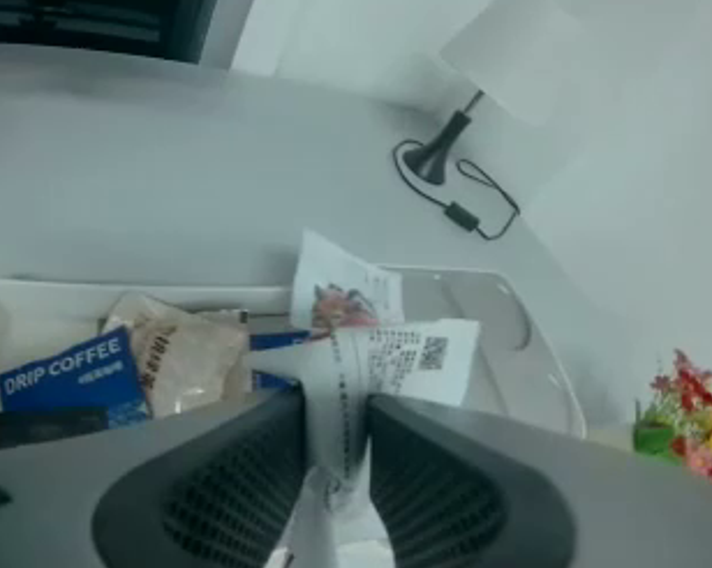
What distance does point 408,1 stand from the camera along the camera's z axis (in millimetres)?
570

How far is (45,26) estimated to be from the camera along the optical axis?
63.1cm

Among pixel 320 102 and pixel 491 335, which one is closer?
pixel 491 335

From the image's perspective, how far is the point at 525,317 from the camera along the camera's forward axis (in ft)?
1.18

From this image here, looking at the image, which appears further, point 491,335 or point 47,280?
point 491,335

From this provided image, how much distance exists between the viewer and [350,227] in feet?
1.45

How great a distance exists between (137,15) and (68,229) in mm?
1150

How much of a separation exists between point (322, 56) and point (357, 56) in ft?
0.27

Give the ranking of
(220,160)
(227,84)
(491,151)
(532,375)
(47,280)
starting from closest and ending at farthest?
(47,280)
(532,375)
(220,160)
(227,84)
(491,151)

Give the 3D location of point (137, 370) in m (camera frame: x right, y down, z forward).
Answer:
(-0.137, 0.059, 0.199)

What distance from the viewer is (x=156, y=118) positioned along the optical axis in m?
0.38

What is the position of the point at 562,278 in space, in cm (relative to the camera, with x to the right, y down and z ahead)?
(43.5, -0.1, 68.4)

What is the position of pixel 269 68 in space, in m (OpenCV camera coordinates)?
(-0.165, -0.412, 0.571)

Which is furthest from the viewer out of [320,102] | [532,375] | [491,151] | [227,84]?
[491,151]

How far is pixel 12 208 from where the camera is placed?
0.742ft

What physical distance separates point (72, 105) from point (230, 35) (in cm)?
36.9

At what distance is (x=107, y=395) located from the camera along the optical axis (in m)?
0.18

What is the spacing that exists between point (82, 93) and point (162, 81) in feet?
0.43

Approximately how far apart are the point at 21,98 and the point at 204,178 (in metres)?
0.27

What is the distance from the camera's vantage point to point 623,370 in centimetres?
59.7

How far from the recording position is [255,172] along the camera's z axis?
414 mm

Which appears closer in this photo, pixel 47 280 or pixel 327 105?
pixel 47 280

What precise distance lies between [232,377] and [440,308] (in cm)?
17.9
